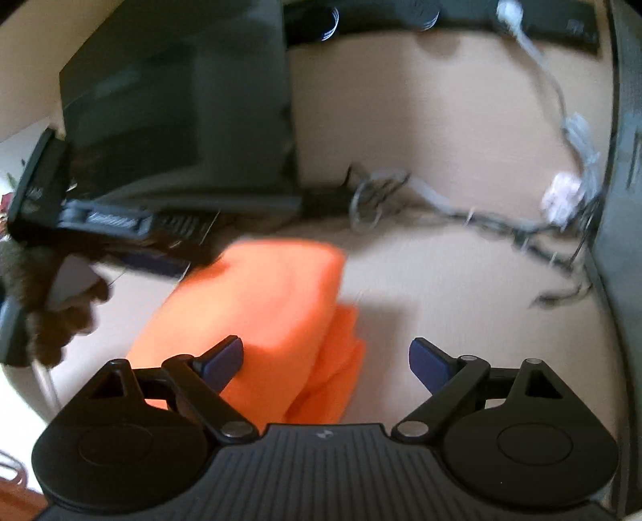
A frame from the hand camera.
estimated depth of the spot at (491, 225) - 41.3cm
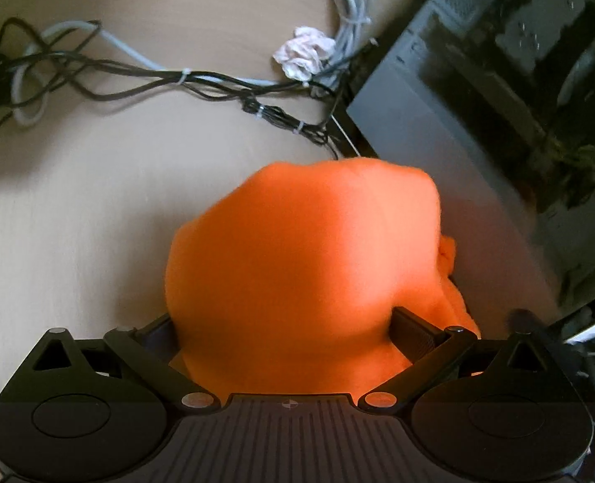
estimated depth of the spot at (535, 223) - 23.3cm
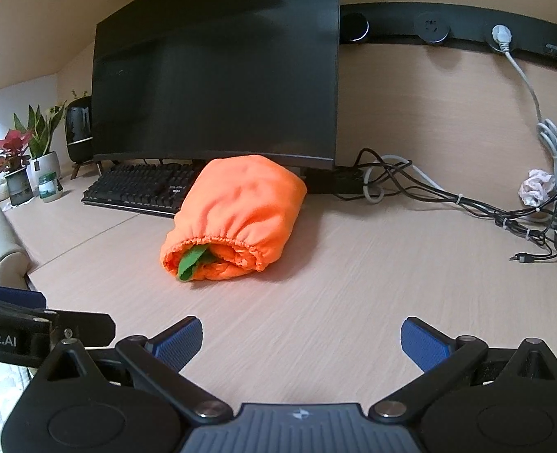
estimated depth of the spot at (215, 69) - 46.1cm
